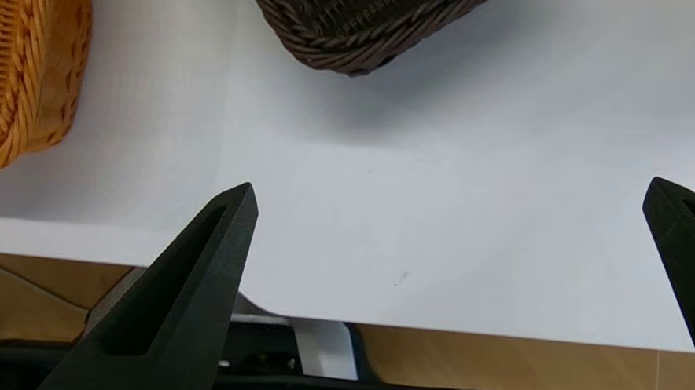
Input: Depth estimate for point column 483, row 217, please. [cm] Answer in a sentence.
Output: Measured from the camera, point column 483, row 217 is 35.3 centimeters away.
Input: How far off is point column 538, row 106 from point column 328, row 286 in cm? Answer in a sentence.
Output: As the crow flies, point column 328, row 286 to point column 538, row 106 is 20.0 centimeters.
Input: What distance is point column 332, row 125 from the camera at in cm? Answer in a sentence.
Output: From the viewpoint of this photo, point column 332, row 125 is 37.6 centimeters away.
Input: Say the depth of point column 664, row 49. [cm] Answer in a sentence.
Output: Relative to the camera, point column 664, row 49 sits at a depth of 35.2 centimeters.
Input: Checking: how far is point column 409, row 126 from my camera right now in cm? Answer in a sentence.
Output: As far as I can tell, point column 409, row 126 is 36.8 centimeters from the camera.
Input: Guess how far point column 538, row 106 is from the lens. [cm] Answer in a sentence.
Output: Point column 538, row 106 appears at a camera distance of 35.8 centimeters.
